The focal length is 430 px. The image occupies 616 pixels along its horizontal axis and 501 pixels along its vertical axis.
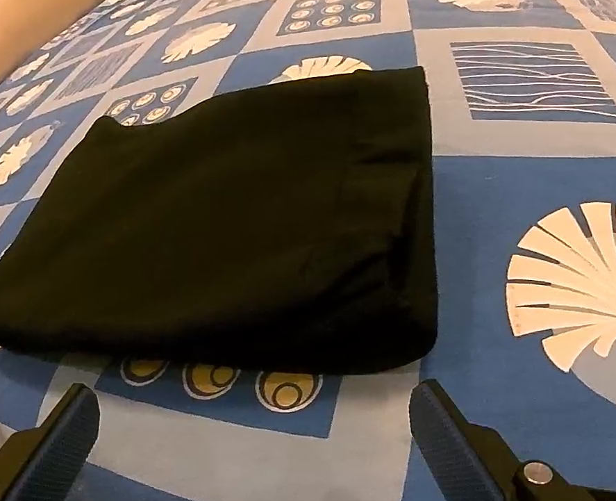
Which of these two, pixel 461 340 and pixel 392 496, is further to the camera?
pixel 461 340

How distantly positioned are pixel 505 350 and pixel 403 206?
87 millimetres

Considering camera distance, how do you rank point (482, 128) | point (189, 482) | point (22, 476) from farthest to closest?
1. point (482, 128)
2. point (189, 482)
3. point (22, 476)

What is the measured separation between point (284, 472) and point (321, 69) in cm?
38.3

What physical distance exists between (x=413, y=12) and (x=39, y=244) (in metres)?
0.507

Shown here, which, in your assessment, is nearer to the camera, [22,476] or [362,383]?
[22,476]

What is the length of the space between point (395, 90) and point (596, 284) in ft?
0.513

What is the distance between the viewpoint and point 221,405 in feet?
0.679

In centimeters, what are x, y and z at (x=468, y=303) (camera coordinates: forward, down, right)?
(21.4, 2.7, 8.5)

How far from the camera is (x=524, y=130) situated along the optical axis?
0.950 feet

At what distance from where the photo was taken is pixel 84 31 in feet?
3.294

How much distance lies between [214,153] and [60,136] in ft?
1.326

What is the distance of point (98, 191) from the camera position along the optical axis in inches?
10.93

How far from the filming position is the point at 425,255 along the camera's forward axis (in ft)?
0.635

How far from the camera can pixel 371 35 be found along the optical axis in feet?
1.506

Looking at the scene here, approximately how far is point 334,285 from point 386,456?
0.081 meters

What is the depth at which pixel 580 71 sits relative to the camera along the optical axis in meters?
0.328

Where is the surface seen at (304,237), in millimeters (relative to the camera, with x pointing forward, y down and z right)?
(196, -6, -2)

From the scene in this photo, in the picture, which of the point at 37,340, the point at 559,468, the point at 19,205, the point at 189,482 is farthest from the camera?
the point at 19,205

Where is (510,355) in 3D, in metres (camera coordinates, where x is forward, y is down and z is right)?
(0.189, 0.050, 0.101)

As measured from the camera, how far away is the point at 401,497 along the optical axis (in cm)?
15.7

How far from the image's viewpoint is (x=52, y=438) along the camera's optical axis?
0.076m
